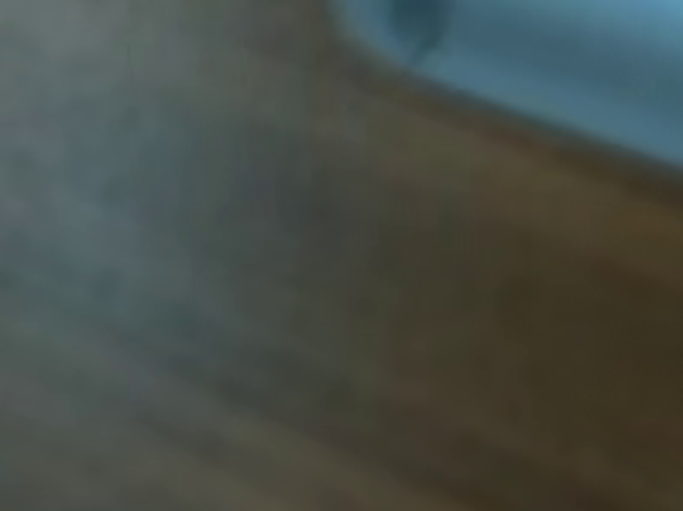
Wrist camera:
How much distance separates the camera from the surface at column 60, row 334? A rough figure will do. ~23cm
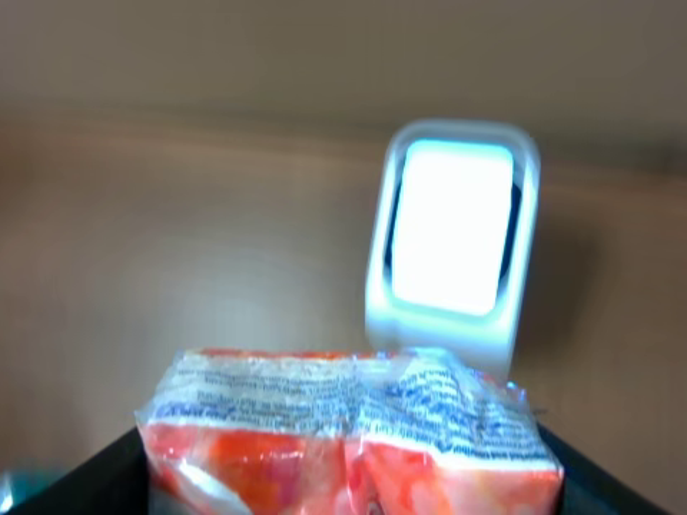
How much distance separates the camera from the surface at column 249, row 173? A rough figure will do. ~42cm
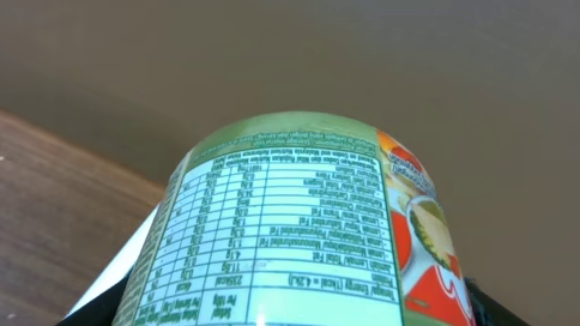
How much distance separates the camera from the surface at column 466, row 68? A rough figure will do. ~19cm
